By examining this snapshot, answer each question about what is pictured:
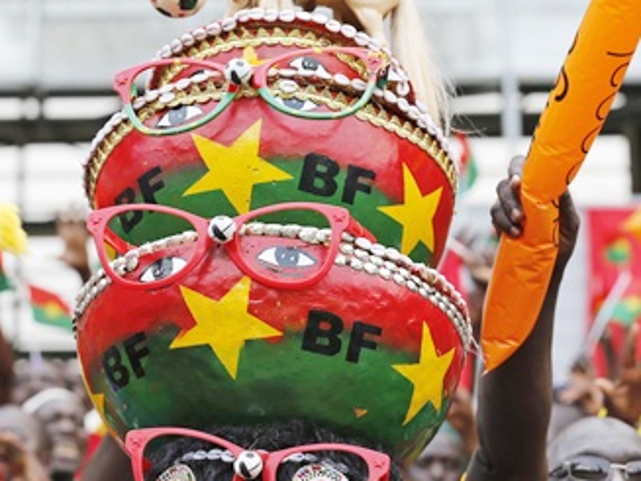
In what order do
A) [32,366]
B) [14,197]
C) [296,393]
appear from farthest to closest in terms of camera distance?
1. [14,197]
2. [32,366]
3. [296,393]

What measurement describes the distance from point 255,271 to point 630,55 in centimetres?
78

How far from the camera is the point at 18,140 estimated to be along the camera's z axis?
46.9 feet

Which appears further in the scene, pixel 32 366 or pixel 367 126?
pixel 32 366

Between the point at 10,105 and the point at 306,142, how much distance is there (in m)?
10.9

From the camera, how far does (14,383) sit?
7717 mm

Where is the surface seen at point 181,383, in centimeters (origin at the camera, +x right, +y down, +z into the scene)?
(-24, 25, 347)

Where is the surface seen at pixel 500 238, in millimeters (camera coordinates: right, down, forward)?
(342, -4, 3856)

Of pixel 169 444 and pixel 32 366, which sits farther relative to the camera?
pixel 32 366

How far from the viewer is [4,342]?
759 cm

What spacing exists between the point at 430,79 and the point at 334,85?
463 millimetres

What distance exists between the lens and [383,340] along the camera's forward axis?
3.47 m

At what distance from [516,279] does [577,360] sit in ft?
11.4

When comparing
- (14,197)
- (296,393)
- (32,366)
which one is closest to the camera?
(296,393)

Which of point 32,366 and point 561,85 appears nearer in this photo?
point 561,85

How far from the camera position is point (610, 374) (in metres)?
6.58

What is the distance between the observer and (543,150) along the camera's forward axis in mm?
3723

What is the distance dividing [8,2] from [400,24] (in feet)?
33.2

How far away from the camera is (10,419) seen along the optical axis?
6762 mm

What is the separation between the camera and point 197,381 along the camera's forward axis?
346 cm

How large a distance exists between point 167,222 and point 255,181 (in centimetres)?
17

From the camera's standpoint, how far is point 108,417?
3731 millimetres

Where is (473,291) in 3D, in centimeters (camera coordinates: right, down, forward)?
(49, 16, 645)
